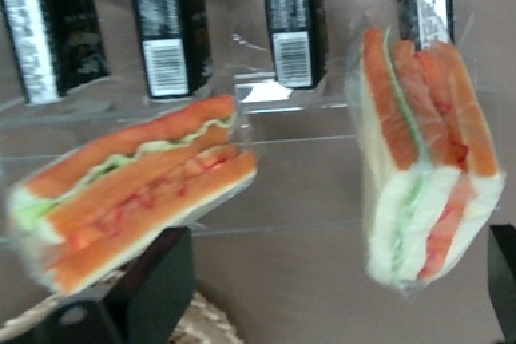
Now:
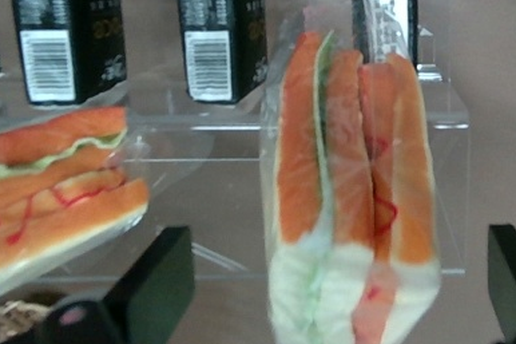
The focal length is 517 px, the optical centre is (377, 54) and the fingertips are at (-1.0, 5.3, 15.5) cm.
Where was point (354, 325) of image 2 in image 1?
[429, 242]
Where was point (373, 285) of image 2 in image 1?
[452, 201]
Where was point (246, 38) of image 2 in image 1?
[318, 36]
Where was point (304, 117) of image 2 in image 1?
[388, 91]
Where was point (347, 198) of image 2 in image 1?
[434, 141]
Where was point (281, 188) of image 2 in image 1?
[387, 138]
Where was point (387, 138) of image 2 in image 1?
[449, 102]
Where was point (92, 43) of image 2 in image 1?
[195, 47]
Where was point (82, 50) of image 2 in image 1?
[190, 53]
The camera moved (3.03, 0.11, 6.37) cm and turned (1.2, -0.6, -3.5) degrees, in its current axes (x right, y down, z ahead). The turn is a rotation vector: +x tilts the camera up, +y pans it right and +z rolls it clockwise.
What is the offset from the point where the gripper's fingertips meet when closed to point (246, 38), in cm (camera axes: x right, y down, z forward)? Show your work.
In image 1: (318, 36)
Lens distortion: small
Without the rotation = (318, 36) rotated by (-1.2, 0.6, 3.5) degrees = (324, 43)
Shift in x = 324 - 246 = 78 px
Pixels from centre = 324 - 377 = -53 px
Depth = (focal length · move right - pixels from centre · move ahead) / shift = (517 · 3.03 - (-53) · 6.37) / 78 = (1566.51 - (-337.61)) / 78 = 1904.12 / 78 = 24.4 cm
Right of the camera = (x - centre x) · depth / focal length = (246 - 377) · 24.4 / 517 = -6.2 cm
Down from the camera = (y - centre y) · depth / focal length = (38 - 54) · 24.4 / 517 = -0.8 cm
From the fingertips = (right, down, depth) - fingertips = (-6.2, -0.8, 24.4) - (-1.0, 5.3, 15.5) = (-5.2, -6.1, 8.9) cm
Between the fingers? no
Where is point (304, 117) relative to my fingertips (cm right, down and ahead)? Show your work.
In image 1: (388, 91)
Lens distortion: small
Without the rotation = (388, 91) rotated by (-1.2, 0.6, 3.5) degrees = (391, 103)
Shift in x = 391 - 304 = 87 px
Pixels from centre = 391 - 377 = 14 px
Depth = (focal length · move right - pixels from centre · move ahead) / shift = (517 · 3.03 - 14 · 6.37) / 87 = (1566.51 - 89.18) / 87 = 1477.33 / 87 = 17.0 cm
Right of the camera = (x - centre x) · depth / focal length = (304 - 377) · 17.0 / 517 = -2.4 cm
Down from the camera = (y - centre y) · depth / focal length = (117 - 54) · 17.0 / 517 = 2.1 cm
From the fingertips = (right, down, depth) - fingertips = (-2.4, 2.1, 17.0) - (-1.0, 5.3, 15.5) = (-1.4, -3.2, 1.5) cm
Between the fingers? no
